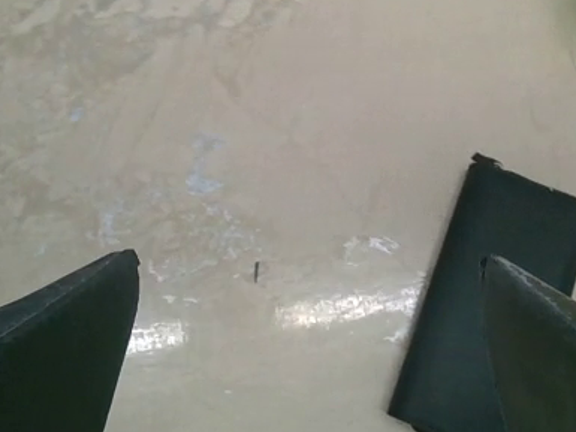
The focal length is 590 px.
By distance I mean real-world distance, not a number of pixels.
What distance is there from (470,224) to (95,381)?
0.394 meters

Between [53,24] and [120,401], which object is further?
[53,24]

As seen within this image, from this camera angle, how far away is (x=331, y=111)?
51.8 cm

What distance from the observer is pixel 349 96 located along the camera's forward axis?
523mm

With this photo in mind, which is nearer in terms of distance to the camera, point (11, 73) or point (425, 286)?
point (425, 286)

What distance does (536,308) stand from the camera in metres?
0.107

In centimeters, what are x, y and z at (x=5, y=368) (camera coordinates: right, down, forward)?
(-4.3, 2.3, 9.4)

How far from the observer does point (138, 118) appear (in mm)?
511

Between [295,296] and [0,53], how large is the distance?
33.6cm

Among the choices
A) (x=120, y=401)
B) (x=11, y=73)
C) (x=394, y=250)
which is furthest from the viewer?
(x=11, y=73)

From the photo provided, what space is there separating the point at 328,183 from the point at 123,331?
1.208 feet

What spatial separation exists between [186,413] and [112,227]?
15.6cm

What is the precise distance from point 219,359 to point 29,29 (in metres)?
0.338

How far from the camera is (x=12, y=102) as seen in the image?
51.2cm

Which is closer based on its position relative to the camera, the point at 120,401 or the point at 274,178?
the point at 120,401

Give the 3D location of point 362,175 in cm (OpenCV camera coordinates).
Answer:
(6.6, -3.6, 50.3)

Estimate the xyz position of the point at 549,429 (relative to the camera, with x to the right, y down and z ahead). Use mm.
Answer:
(46, 37, 100)

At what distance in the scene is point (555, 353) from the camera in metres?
0.097

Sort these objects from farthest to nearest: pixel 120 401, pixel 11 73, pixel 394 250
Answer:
pixel 11 73 → pixel 394 250 → pixel 120 401

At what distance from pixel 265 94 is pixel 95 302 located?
0.415 m

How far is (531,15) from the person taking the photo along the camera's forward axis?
55.2 centimetres

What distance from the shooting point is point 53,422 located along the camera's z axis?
0.362ft

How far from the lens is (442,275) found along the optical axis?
46.3 cm
